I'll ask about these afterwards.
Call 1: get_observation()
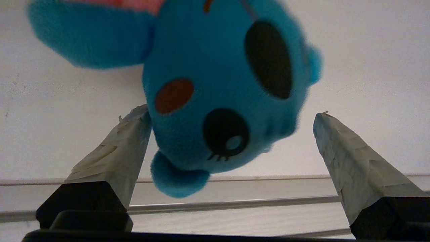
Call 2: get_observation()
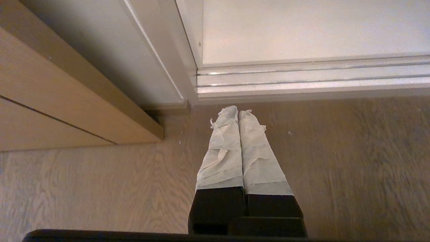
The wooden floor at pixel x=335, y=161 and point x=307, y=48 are 37.2 centimetres apart.
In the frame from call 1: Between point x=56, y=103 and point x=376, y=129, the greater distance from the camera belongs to point x=376, y=129.
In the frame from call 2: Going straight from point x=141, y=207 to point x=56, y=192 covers 30.3 centimetres.
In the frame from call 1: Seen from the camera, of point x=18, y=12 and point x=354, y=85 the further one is point x=354, y=85.
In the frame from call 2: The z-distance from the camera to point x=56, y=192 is 71.8 centimetres.
